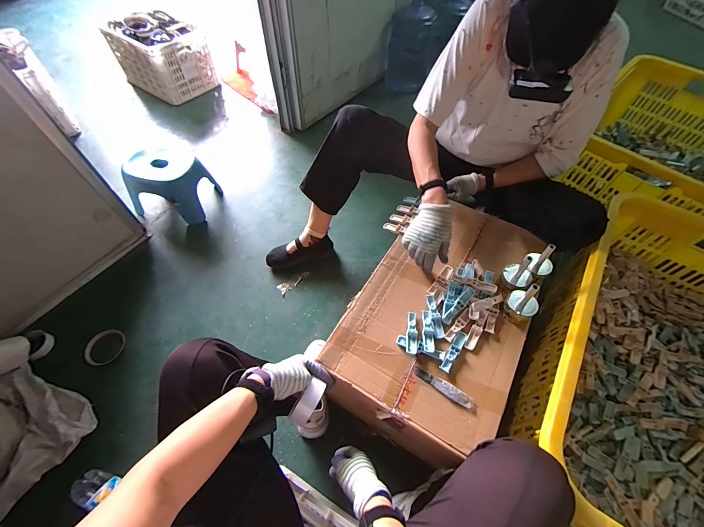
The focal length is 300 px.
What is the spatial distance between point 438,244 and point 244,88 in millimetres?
1448

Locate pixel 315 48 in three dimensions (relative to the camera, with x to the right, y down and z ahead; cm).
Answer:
(-15.1, -88.5, 125.3)

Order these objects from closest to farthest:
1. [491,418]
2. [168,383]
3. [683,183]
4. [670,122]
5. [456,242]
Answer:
1. [168,383]
2. [491,418]
3. [456,242]
4. [683,183]
5. [670,122]

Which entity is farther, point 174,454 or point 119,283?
point 119,283

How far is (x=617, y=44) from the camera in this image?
62.5 centimetres

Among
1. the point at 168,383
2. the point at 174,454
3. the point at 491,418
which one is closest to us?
the point at 174,454

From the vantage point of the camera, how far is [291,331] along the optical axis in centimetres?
98.1

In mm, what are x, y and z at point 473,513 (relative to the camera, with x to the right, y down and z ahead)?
(172, 354, 432)

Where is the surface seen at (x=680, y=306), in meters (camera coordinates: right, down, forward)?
(0.936, 0.122, 0.868)

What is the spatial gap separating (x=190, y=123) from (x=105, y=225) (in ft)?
2.24

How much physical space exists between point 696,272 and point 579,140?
0.52m

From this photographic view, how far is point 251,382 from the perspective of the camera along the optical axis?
1.679 ft

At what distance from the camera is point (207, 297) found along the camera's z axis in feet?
3.33

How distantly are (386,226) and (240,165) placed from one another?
2.759 feet

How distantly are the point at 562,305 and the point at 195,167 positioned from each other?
1.21 meters

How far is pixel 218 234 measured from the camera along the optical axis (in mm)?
1137

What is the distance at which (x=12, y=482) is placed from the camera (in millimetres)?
756

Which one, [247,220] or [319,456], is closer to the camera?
[319,456]

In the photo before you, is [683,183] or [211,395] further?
[683,183]

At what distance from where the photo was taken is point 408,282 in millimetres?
714

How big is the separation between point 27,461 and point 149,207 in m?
0.80

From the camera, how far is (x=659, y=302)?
2.830ft

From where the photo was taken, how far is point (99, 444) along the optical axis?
2.771 ft
